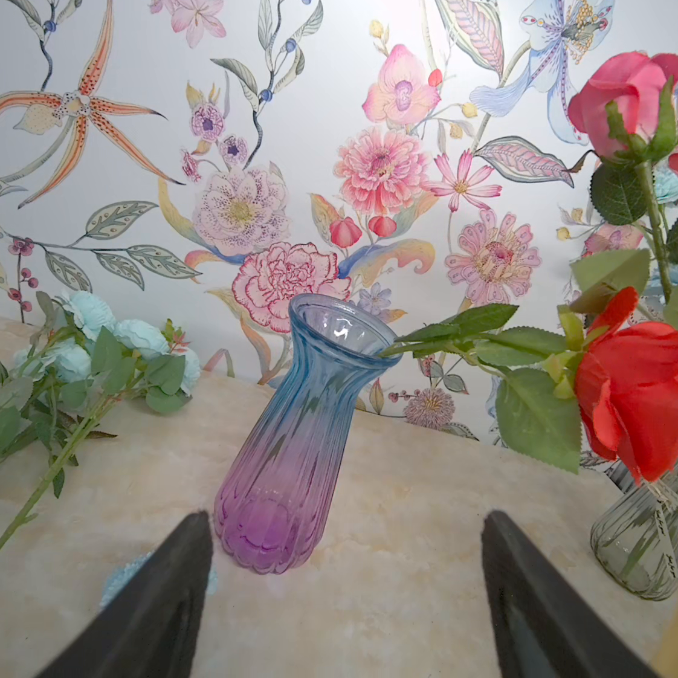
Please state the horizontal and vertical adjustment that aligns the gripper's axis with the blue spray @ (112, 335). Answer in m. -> Move the gripper 0.246 meters to the left and 0.129 meters down.
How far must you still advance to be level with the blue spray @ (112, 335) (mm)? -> I'd say 304 millimeters.
